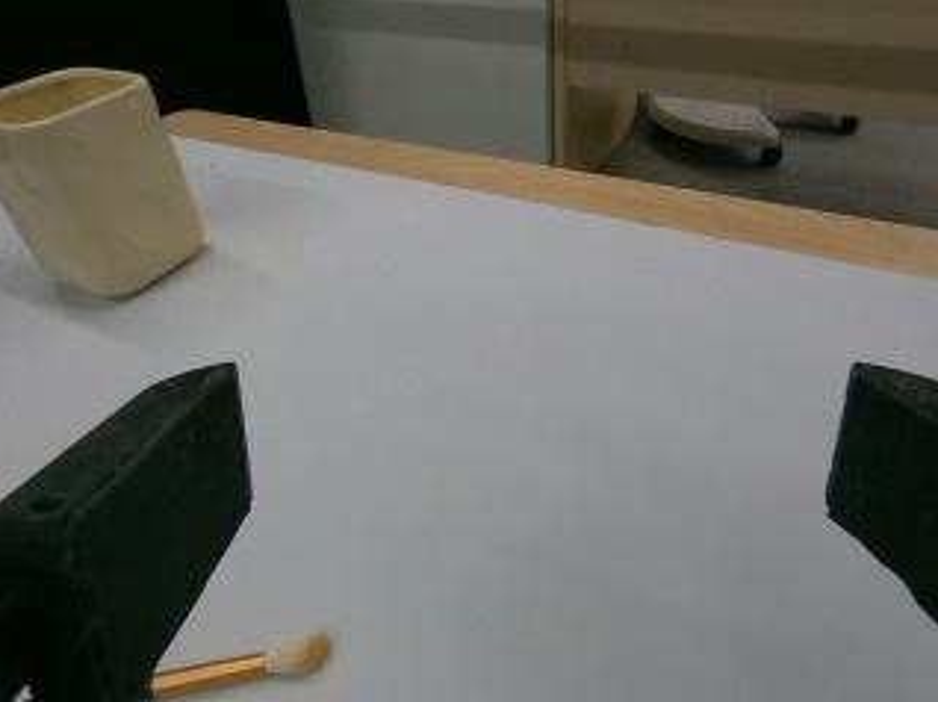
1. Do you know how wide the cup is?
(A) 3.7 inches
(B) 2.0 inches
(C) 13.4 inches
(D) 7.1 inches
A
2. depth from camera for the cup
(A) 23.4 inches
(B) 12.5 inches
B
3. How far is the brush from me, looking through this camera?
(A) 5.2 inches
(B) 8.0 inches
B
